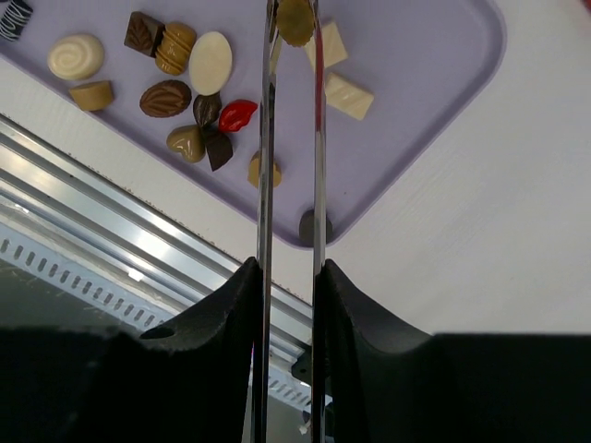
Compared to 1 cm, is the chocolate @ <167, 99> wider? yes
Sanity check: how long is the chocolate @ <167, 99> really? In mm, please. 36 mm
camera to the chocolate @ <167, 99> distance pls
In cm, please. 24.7 cm
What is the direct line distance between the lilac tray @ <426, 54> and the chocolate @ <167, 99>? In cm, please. 18.1 cm
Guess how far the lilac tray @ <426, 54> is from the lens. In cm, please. 24.7 cm
